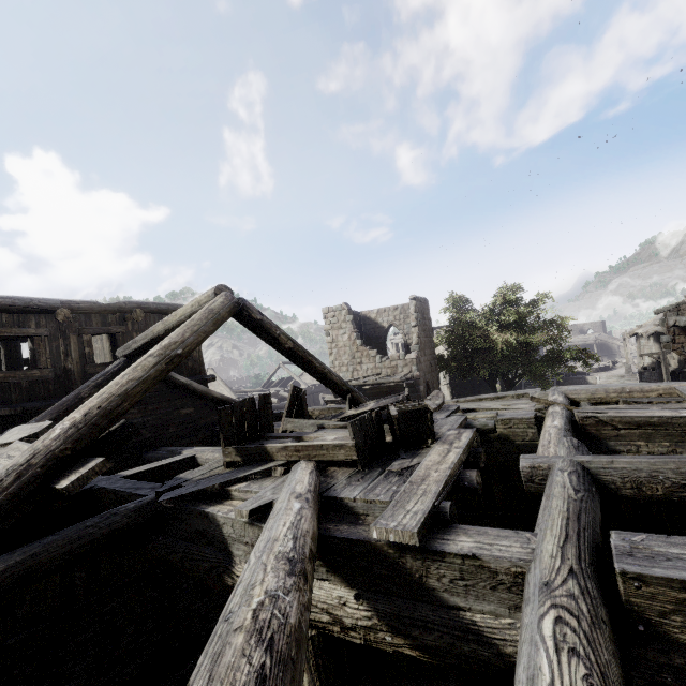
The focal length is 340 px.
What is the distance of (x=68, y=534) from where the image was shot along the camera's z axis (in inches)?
147

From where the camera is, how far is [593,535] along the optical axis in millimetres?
2461

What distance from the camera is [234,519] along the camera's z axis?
3.66m

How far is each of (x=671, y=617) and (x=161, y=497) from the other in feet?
15.2

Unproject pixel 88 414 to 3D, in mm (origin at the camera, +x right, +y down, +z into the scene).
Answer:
(-3059, 856, 4121)

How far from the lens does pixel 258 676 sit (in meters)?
1.20

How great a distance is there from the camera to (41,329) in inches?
382

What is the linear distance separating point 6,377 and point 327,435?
31.1 feet

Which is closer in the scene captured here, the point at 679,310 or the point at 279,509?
the point at 279,509

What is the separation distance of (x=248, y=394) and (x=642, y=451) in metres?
35.4

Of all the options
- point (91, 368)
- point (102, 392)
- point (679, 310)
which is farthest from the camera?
point (679, 310)

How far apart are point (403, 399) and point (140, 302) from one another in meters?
10.7

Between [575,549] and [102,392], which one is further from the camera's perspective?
[102,392]

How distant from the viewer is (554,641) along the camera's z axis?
58.0 inches

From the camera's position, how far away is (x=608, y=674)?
1.39 metres

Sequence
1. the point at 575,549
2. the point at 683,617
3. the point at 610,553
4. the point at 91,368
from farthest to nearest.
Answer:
the point at 91,368 > the point at 610,553 > the point at 575,549 > the point at 683,617

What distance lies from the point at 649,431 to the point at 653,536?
3.54 m

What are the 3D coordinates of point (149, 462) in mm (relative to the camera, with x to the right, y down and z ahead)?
(-4609, 2847, 8172)

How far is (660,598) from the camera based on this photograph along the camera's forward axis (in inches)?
73.5

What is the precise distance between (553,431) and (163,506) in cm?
498

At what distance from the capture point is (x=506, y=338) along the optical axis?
23203mm

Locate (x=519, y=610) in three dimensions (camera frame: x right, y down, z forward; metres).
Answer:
(1.13, 1.72, 2.21)
